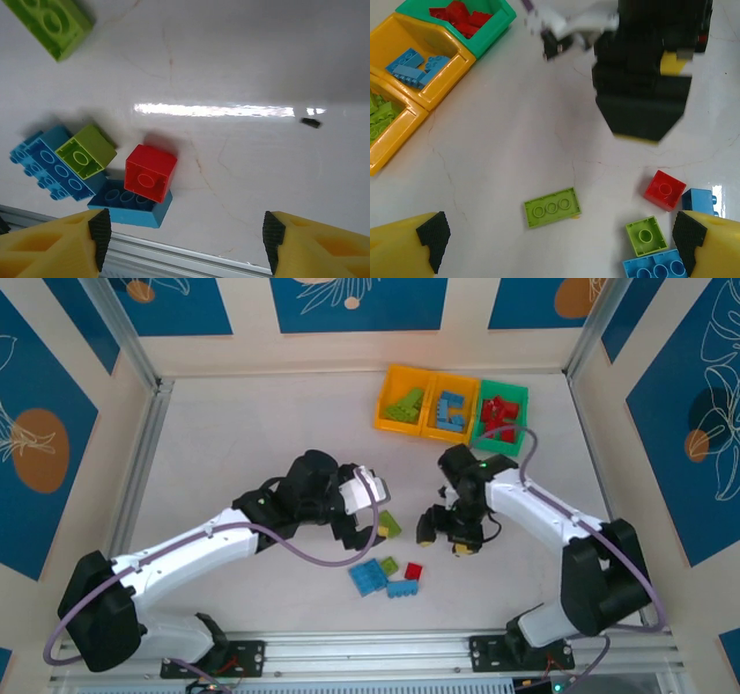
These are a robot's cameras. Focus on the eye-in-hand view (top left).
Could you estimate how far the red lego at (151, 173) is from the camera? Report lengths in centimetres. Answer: The camera is 16.0 centimetres from the red lego at (151, 173).
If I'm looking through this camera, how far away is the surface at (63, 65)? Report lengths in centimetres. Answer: The depth is 15.5 centimetres.
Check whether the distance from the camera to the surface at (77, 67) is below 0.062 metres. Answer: No
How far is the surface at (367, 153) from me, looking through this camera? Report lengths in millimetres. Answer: Roughly 125 millimetres.
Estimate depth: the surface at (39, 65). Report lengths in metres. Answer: Around 0.161 metres.
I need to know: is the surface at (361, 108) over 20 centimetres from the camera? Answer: No
